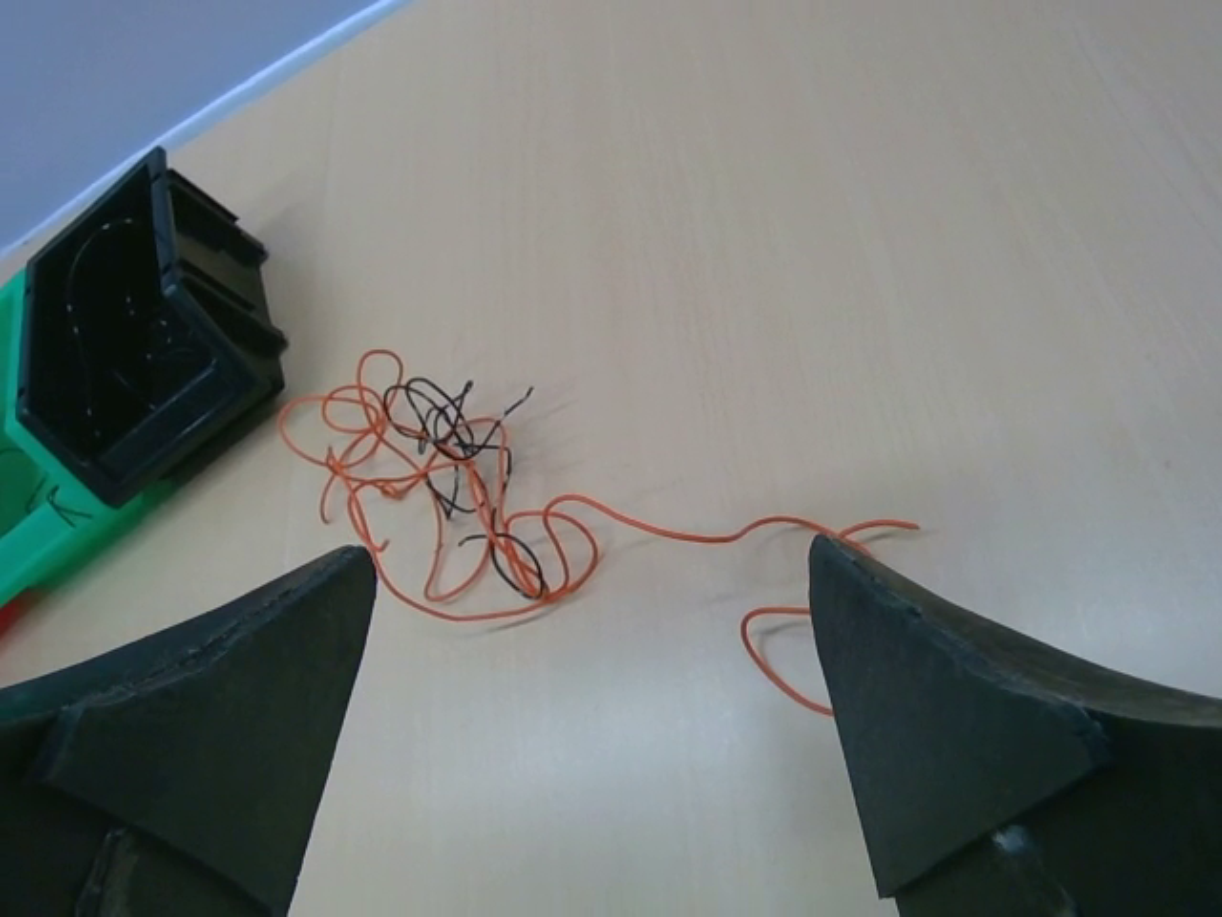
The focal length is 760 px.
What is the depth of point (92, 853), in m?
0.070
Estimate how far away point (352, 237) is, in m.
0.455
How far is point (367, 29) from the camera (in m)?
0.550
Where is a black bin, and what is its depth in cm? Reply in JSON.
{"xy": [155, 344], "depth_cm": 50.5}
